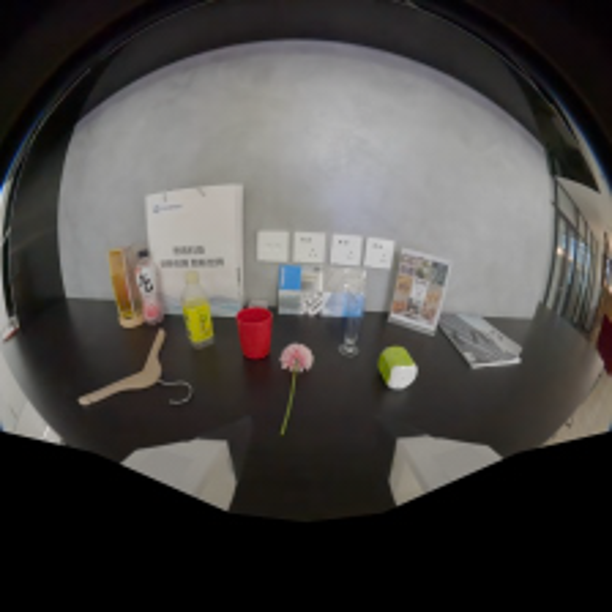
(1) Between the spot at (454, 285) and the red cup at (255, 331), how far is it?
Solution: about 664 millimeters
(2) Find the yellow bottle and give the pixel.
Solution: (198, 318)
(3) Estimate the distance that separates the spot at (405, 389) and the spot at (334, 280).
Solution: about 371 millimeters
(4) Is it the case that the spot at (484, 236) is closer to the camera than the spot at (441, 140)? Answer yes or no.
Solution: no
(5) Give a pixel on the pink flower, and its distance along the optical axis in mm.
Solution: (296, 359), 452 millimeters
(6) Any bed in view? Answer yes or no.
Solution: no
